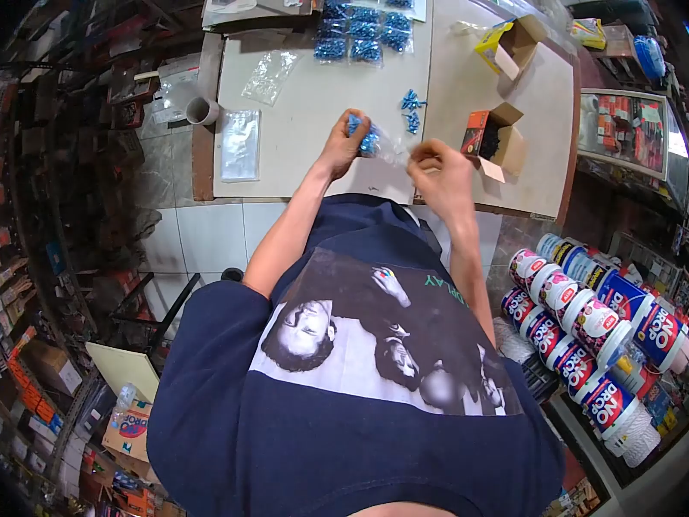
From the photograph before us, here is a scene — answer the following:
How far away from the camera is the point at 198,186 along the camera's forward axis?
0.53 meters

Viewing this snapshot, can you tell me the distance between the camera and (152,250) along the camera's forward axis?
128.4cm

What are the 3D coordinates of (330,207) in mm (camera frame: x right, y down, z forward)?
(-27, -97, 493)

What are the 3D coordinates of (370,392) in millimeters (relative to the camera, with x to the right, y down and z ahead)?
(18, 94, 168)

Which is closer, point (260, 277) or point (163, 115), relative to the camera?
point (260, 277)

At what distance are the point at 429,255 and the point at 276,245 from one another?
0.731ft

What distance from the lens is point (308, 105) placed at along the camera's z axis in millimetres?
496

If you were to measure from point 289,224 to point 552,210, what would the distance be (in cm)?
89.3

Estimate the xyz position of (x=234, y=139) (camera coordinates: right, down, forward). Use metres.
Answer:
(-0.236, -0.252, 0.488)

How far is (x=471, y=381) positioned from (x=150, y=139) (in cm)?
160.9

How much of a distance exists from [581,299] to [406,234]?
4.999 feet

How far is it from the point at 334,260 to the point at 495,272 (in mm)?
1922

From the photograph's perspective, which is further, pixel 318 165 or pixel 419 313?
pixel 318 165

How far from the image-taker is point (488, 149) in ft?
1.81

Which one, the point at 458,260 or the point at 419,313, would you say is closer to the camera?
the point at 419,313

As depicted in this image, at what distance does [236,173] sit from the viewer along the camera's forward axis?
523mm

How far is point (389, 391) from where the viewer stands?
17.1 centimetres

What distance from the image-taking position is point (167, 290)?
1436 mm

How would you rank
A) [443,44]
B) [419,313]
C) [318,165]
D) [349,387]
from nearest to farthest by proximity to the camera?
[349,387] → [419,313] → [318,165] → [443,44]

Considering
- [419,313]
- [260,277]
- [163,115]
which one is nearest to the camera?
[419,313]

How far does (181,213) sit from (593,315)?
2.41 m

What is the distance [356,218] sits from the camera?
474 mm

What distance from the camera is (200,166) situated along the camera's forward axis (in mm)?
508
